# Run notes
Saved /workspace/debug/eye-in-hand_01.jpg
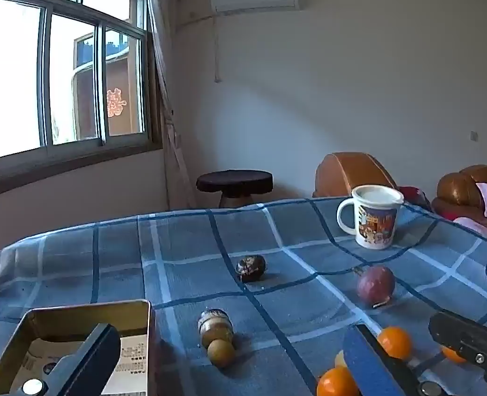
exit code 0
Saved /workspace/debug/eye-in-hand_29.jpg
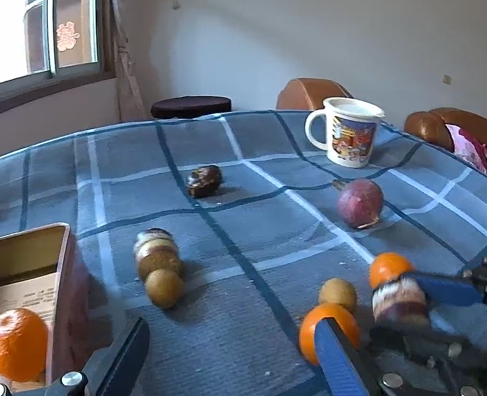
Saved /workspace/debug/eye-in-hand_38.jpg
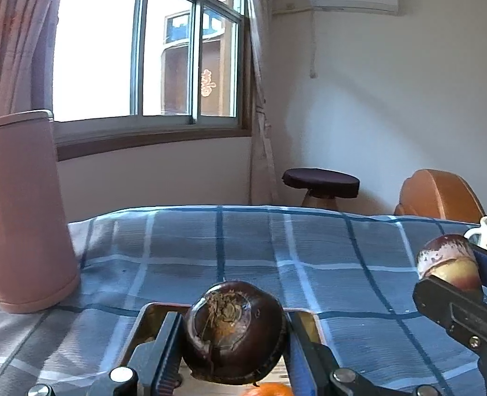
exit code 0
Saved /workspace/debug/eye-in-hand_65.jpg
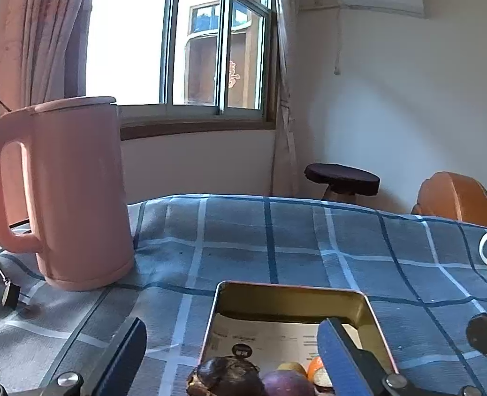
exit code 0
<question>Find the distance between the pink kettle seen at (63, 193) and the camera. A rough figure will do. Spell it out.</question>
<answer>Twenty-eight centimetres.</answer>
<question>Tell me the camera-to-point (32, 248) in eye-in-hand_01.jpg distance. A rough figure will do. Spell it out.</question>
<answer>Forty centimetres.</answer>
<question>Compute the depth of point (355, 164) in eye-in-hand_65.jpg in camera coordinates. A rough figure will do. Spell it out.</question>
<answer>Two hundred fifty-five centimetres.</answer>
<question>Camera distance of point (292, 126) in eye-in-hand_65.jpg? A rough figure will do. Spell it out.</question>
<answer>Two hundred fifty-three centimetres.</answer>
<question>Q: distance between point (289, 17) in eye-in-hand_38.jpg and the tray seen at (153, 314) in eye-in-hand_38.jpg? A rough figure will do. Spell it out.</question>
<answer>Two hundred ninety centimetres.</answer>
